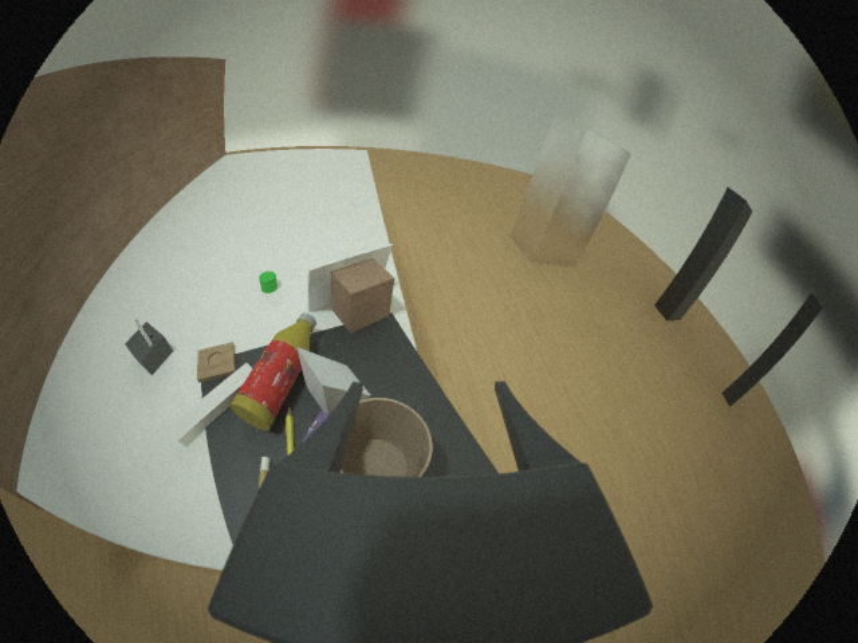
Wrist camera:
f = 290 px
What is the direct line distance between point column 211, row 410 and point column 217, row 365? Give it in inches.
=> 3 inches.
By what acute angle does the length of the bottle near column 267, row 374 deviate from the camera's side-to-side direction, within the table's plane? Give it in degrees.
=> 80 degrees.
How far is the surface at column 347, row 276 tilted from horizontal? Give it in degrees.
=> 1 degree.
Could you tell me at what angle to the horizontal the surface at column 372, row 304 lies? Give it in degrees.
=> 90 degrees.
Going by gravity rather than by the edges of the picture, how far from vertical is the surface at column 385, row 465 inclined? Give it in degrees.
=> 90 degrees.
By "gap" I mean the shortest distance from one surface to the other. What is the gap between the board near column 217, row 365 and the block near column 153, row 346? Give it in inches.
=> 2 inches.
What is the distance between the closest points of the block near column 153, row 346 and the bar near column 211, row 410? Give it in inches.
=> 5 inches.
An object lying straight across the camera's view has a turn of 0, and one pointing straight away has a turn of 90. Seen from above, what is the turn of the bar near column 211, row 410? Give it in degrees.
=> 58 degrees.
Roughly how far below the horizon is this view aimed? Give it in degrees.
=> 44 degrees.
